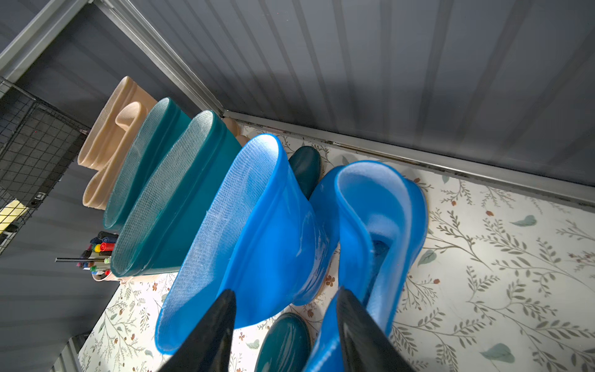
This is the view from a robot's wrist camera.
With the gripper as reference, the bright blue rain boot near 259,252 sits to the left.
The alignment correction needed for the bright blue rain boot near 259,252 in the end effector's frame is 2.4 cm left and 3.2 cm down.
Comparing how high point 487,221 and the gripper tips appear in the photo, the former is higher.
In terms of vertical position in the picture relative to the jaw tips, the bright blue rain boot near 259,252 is further up.
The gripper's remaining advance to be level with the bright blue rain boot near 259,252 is 6.2 cm.
